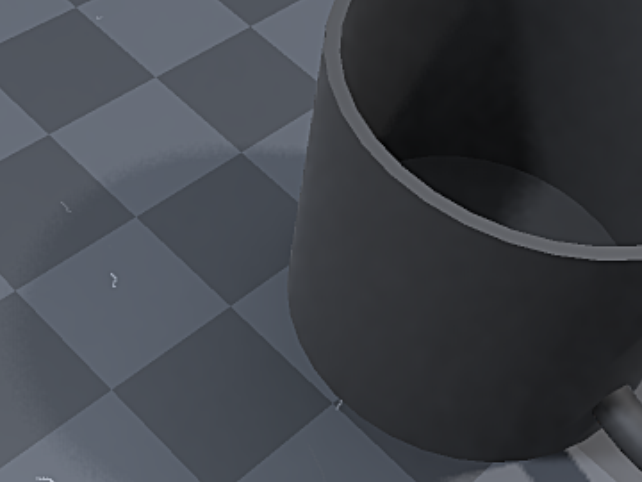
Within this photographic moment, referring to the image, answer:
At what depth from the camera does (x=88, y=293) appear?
0.26 meters

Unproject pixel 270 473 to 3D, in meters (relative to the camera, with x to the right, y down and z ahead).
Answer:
(-0.011, 0.050, 0.233)

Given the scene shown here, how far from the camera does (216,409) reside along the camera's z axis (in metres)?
0.24

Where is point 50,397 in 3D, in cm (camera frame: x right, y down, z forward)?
(-5.8, 3.4, 23.8)

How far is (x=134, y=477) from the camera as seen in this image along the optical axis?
22.9 cm

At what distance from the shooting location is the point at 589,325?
19.7cm

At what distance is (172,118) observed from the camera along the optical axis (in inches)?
11.52

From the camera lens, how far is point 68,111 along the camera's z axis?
290mm

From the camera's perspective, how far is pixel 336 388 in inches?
9.62

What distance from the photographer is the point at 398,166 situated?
188 millimetres
